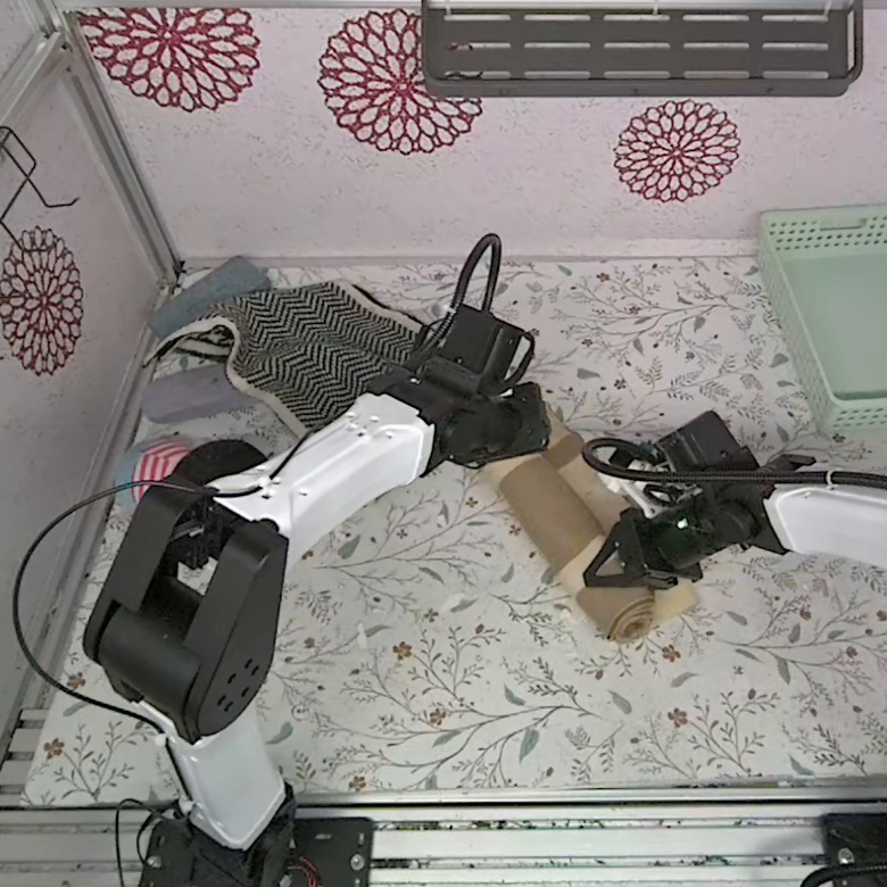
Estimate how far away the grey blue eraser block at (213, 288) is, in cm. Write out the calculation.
Actual size ~ 14.6 cm
Endpoints: (163, 310), (263, 266)
Apparent size = sqrt((263 - 163)**2 + (310 - 266)**2) = 109 px
Focal length ~ 850 px
Distance = focal length * actual size / apparent size = 850 * 14.6 / 109 = 113.9 cm
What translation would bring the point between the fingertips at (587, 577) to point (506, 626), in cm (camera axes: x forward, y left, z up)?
1.2, 8.5, -5.5
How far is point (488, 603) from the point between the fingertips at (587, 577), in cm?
11.5
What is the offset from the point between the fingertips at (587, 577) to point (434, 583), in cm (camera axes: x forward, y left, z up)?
4.4, 16.5, -2.0
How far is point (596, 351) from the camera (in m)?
1.14
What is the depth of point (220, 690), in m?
0.48
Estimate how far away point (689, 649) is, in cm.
88.7
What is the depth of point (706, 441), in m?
0.77
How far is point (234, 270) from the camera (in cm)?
120.3
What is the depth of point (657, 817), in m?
0.79
